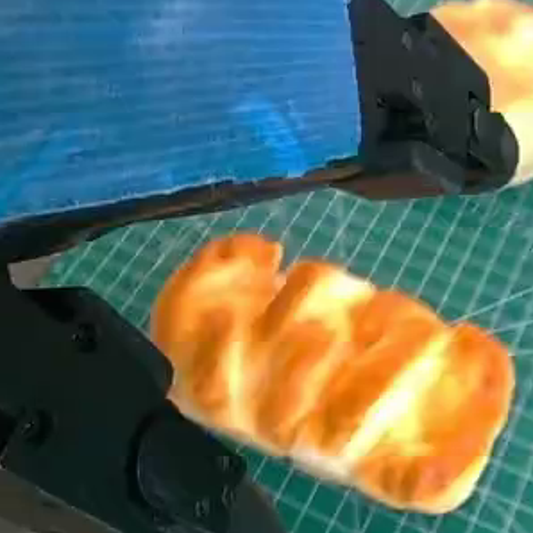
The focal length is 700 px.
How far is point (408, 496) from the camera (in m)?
0.19
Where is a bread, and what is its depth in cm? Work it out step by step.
Pixel: (331, 372)
Edges: (158, 296), (492, 442)
Apparent size = √((492 - 158)² + (442 - 296)²) = 365 px
Real size ≈ 10.5 cm
Depth = focal length · real size / apparent size = 700 · 10.5 / 365 = 20.1 cm
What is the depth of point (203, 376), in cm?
19.8
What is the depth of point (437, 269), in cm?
26.0
